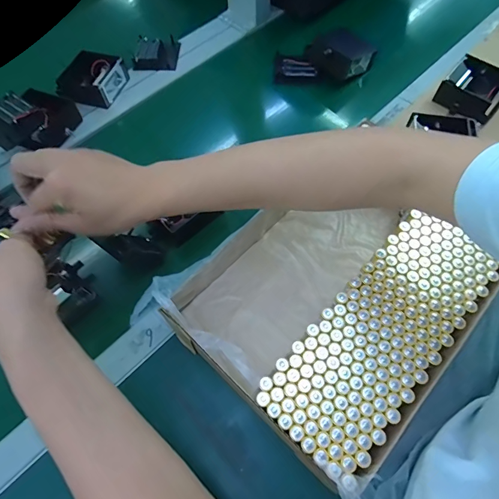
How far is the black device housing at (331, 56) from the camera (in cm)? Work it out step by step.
Edge pixels: (275, 82), (368, 42)
True size: about 17.3 cm
Size in pixels = sqrt((368 - 275)^2 + (82 - 42)^2) = 101 px
Focal length: about 360 px
Depth = focal length * true size / size in pixels = 360 * 17.3 / 101 = 61.7 cm
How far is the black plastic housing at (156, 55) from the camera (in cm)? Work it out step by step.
Edge pixels: (133, 56), (179, 56)
True size: about 8.3 cm
Size in pixels = 179 - 133 = 46 px
Depth = focal length * true size / size in pixels = 360 * 8.3 / 46 = 65.0 cm
